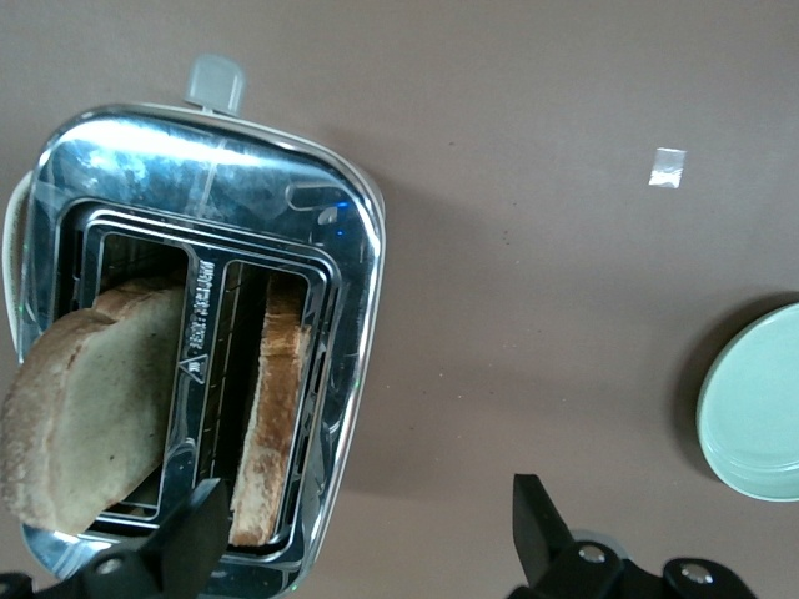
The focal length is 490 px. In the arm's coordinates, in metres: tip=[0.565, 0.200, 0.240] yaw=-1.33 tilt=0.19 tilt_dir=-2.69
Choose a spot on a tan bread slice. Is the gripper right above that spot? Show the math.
Tan bread slice: pixel (90, 396)
Going straight down, the gripper lands at: (378, 300)
Gap right in the picture ≈ -0.113 m
Gap up in the picture ≈ 0.019 m (measured parallel to the ground, though from here the point appears below the landing spot)
Picture right, in the arm's axes = (cos(yaw), sin(yaw)) = (cos(-1.33), sin(-1.33)) = (0.238, -0.971)
Picture up, in the arm's axes = (-sin(yaw), cos(yaw)) = (0.971, 0.238)
Move = gap right · picture right + gap up · picture up = -0.113 · (0.238, -0.971) + 0.019 · (0.971, 0.238) = (-0.008, 0.114) m
Target = tip + move = (0.565, 0.200) + (-0.008, 0.114) = (0.557, 0.314) m
Length of the move = √((-0.008)² + 0.114²) = 0.114 m
Lined up (within 0.02 m)? 0.114 ≥ 0.02, so no
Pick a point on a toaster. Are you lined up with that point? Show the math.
Toaster: pixel (140, 190)
Going straight down, the gripper lands at: (378, 300)
Gap right in the picture ≈ -0.091 m
Gap up in the picture ≈ 0.099 m
Picture right, in the arm's axes = (cos(yaw), sin(yaw)) = (cos(-1.33), sin(-1.33)) = (0.238, -0.971)
Picture up, in the arm's axes = (-sin(yaw), cos(yaw)) = (0.971, 0.238)
Move = gap right · picture right + gap up · picture up = -0.091 · (0.238, -0.971) + 0.099 · (0.971, 0.238) = (0.074, 0.112) m
Target = tip + move = (0.565, 0.200) + (0.074, 0.112) = (0.639, 0.312) m
Length of the move = √(0.074² + 0.112²) = 0.134 m
Lined up (within 0.02 m)? 0.134 ≥ 0.02, so no
